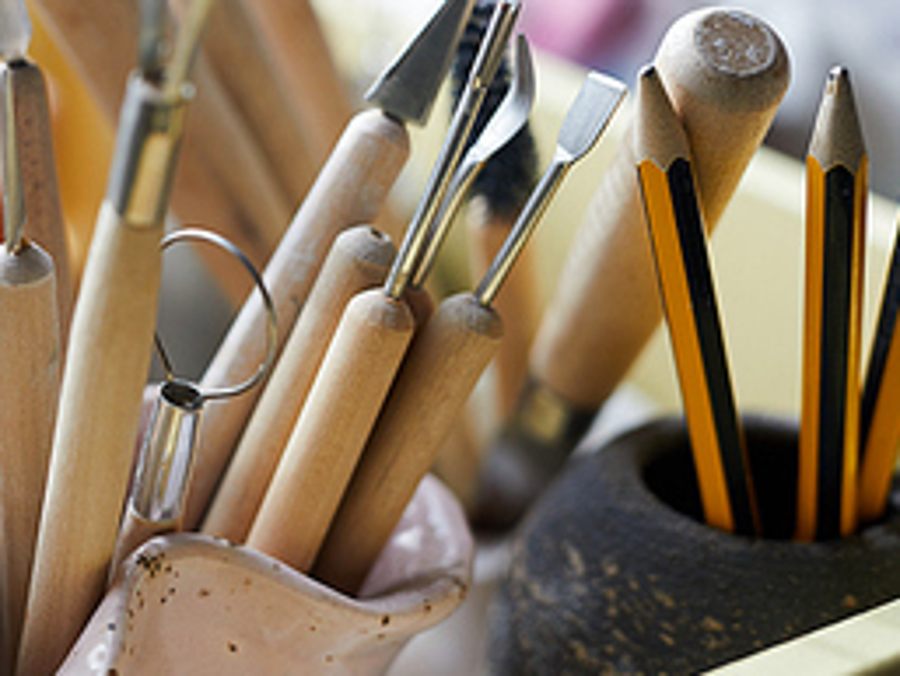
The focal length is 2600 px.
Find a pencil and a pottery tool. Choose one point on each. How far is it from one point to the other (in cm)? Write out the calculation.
Pencil: pixel (831, 316), depth ≈ 47.2 cm
Pottery tool: pixel (117, 306), depth ≈ 40.9 cm
Difference in the image plane ≈ 12.8 cm
Depth difference = 47.2 - 40.9 = 6.3 cm
Straight-line distance = sqrt(difference in the image plane^2 + depth difference^2) = sqrt(12.8^2 + 6.3^2) = 14.3 cm
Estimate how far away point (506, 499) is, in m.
0.586
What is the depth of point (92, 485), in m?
0.434
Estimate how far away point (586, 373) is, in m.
0.541
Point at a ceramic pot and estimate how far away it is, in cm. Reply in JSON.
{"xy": [180, 611], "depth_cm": 44.9}
